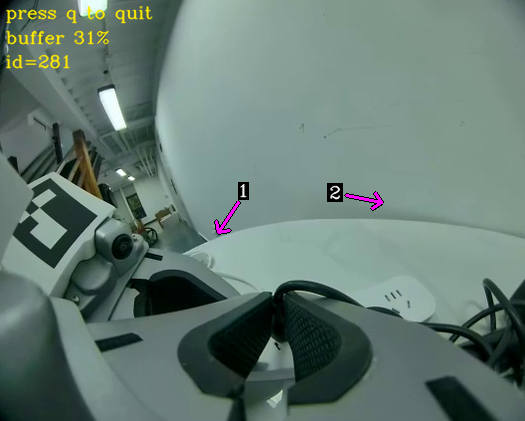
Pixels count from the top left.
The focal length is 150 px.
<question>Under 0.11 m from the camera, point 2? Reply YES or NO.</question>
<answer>NO</answer>
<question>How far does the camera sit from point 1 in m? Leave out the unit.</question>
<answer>1.407</answer>
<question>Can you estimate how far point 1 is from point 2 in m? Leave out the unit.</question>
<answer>1.350</answer>
